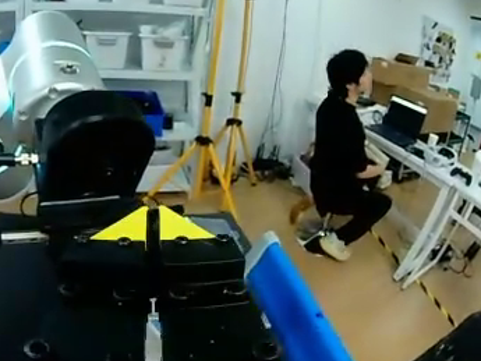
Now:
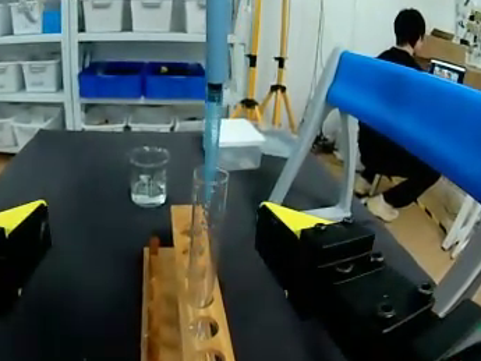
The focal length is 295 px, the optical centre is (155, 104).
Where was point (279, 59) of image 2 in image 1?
[236, 94]
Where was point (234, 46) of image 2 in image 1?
[191, 81]
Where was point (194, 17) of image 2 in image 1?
[150, 55]
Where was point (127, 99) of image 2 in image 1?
hidden
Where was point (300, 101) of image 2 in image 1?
[257, 127]
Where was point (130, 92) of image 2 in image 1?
hidden
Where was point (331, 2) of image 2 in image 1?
[293, 29]
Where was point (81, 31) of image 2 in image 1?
hidden
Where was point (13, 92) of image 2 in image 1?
out of view
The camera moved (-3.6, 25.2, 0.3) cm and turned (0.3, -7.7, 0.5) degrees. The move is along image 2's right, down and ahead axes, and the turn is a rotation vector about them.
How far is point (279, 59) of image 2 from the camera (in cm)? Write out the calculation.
In image 1: (236, 94)
Lens distortion: too large to triangulate
Estimated depth: about 191.6 cm
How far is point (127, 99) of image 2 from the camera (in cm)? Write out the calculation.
In image 1: hidden, so can't triangulate
Estimated depth: about 191.1 cm
